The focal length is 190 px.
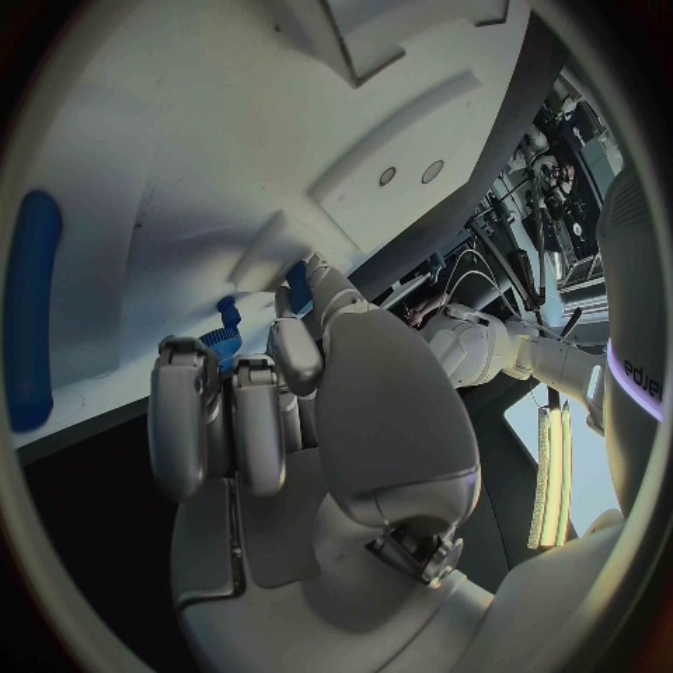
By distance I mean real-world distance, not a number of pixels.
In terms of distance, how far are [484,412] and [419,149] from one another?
2.773m

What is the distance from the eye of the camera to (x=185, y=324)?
0.360ft

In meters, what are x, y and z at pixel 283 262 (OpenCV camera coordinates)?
(-0.031, -0.039, 0.118)

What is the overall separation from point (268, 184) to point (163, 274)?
0.196ft

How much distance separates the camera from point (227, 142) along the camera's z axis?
1.72 inches

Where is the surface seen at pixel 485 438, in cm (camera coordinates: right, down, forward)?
(171.2, 90.4, 156.1)

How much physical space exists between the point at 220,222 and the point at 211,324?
8.7cm

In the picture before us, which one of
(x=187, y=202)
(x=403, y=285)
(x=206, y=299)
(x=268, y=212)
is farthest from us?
(x=403, y=285)

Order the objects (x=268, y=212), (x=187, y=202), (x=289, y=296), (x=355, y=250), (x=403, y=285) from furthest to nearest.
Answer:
(x=403, y=285) → (x=355, y=250) → (x=289, y=296) → (x=268, y=212) → (x=187, y=202)

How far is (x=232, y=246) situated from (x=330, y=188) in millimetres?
56

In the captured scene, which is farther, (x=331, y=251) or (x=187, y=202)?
(x=331, y=251)

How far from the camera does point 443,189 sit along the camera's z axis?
0.157m

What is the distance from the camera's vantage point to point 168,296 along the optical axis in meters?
0.079

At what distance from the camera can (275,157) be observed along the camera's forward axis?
6.0 cm

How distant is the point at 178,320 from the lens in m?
0.100

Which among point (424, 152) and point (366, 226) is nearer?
point (424, 152)

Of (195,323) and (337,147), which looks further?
(195,323)

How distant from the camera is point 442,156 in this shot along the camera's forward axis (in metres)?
0.099

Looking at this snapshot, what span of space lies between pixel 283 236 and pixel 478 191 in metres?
0.361

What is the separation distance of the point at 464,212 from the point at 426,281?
1263 millimetres

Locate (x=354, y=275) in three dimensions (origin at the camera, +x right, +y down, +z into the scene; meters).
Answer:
(0.033, -0.070, 0.264)

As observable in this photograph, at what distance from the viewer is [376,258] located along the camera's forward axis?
0.851 ft

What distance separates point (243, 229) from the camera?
0.082 m
